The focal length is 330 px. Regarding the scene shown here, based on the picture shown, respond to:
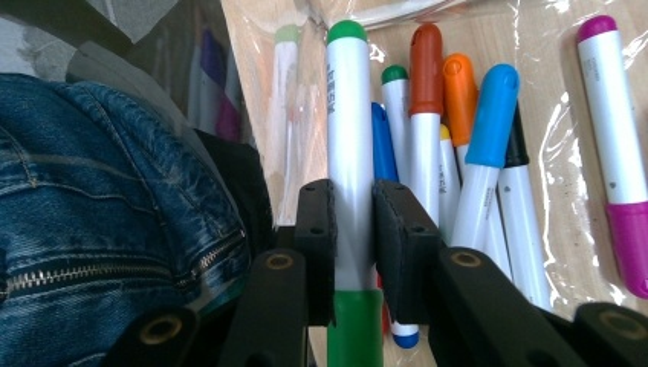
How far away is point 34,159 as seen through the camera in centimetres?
19.1

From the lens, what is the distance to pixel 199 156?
27.2cm

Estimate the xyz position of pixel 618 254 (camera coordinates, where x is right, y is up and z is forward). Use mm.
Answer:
(143, -35, 160)

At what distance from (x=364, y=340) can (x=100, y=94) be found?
320mm

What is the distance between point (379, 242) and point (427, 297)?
2.0 centimetres

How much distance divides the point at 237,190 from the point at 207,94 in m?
0.09

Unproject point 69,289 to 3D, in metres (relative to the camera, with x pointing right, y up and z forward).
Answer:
(-0.127, -0.053, 0.164)

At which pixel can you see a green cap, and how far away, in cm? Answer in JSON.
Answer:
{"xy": [347, 31], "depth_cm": 10.9}

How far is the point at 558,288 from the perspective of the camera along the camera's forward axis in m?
0.17

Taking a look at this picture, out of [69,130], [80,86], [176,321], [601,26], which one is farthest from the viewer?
[80,86]

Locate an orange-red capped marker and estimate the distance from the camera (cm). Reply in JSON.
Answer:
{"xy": [424, 115], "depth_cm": 16.2}

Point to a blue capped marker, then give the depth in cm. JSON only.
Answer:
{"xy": [489, 121], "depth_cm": 14.9}

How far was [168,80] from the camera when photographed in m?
0.29

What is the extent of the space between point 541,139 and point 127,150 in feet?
0.94

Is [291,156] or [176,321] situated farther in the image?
[291,156]

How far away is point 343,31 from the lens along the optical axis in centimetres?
10.9

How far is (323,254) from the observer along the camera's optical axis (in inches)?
2.85

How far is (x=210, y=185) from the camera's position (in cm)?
26.6

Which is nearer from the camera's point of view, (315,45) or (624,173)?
(624,173)

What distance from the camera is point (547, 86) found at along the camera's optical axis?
0.17 m
